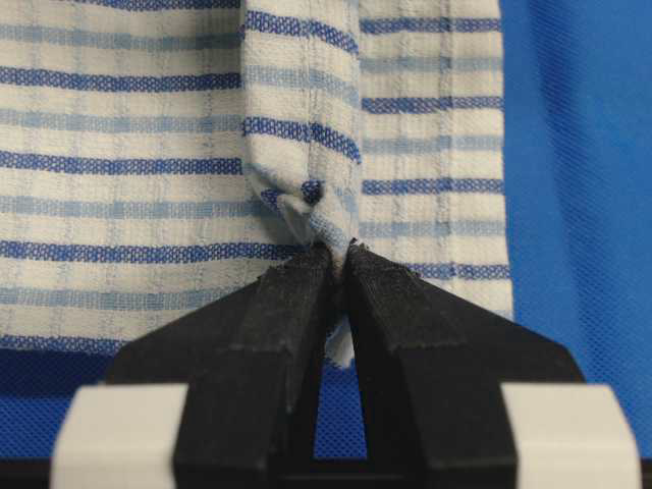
Give me the range from the camera to the cloth at [306, 132]. Answer in metres.
0.167 metres
what depth is point [71, 269] at
Answer in metres.
0.166 metres
What's the difference between how far point [641, 253] is and how far point [84, 271] is from the camera, in metres?
0.027 metres
So which is further, point [597, 28] or point [36, 252]?
point [597, 28]
Along the viewing direction, how far away is point [195, 124], in metres?
0.179 metres
How far does the camera sit from point [631, 133], in metres?
0.203 metres
